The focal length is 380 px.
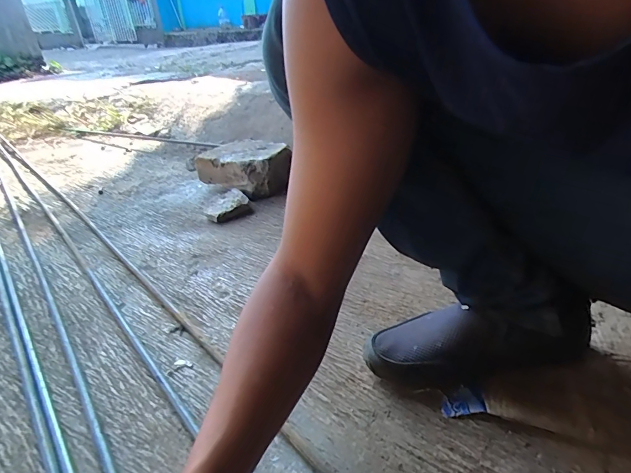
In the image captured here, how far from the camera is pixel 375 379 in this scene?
0.464 m

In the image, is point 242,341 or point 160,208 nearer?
point 242,341

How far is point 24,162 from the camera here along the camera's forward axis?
1.499 meters

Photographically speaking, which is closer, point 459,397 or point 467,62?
point 467,62

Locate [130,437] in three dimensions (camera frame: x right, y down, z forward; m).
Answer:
(-0.205, 0.223, 0.423)

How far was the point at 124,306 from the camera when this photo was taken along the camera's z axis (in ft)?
2.101

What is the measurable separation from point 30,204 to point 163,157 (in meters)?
0.442

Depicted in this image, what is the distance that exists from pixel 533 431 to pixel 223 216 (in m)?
0.709

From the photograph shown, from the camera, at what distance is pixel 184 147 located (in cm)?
144.5

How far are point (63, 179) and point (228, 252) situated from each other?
899 millimetres

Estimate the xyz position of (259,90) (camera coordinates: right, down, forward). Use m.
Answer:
(-0.253, -0.662, 1.726)

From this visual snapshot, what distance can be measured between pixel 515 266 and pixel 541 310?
0.052 meters

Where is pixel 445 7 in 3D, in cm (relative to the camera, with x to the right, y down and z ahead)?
(6.7, -11.8, 19.6)

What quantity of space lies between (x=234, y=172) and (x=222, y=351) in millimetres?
555

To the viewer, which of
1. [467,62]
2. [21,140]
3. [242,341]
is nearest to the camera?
[467,62]

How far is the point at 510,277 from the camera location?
39.3cm

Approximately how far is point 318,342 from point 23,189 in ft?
4.222

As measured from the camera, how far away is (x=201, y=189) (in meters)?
1.083

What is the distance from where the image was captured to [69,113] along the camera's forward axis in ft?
6.926

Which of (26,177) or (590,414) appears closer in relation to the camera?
(590,414)

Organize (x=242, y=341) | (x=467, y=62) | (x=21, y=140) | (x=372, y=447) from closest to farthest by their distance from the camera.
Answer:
1. (x=467, y=62)
2. (x=242, y=341)
3. (x=372, y=447)
4. (x=21, y=140)

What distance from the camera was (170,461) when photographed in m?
0.396

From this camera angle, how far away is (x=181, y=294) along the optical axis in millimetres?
655
